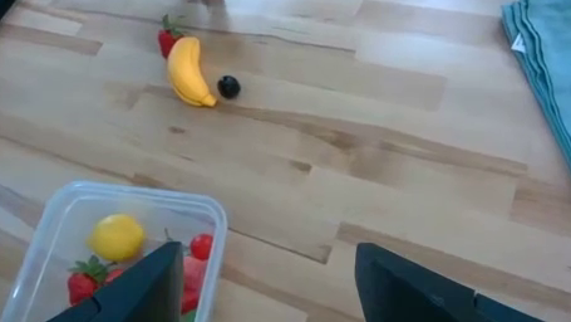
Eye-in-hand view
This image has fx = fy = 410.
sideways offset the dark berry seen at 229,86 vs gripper Probably 2.5 cm left.
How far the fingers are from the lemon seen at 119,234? The fingertips are 28.3 cm from the lemon seen at 119,234.
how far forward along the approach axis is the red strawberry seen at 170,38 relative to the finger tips Around 41.0 cm forward.
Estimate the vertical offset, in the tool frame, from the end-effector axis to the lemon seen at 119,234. In the gripper's own frame, the vertical correction needed to align with the lemon seen at 119,234 is 11.0 cm down.
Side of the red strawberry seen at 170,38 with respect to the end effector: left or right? Confirmed: left.
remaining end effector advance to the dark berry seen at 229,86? 35.1 cm more.
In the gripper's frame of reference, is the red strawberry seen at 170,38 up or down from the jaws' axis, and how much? In the gripper frame, the vertical correction needed to align with the red strawberry seen at 170,38 is 5.3 cm up.
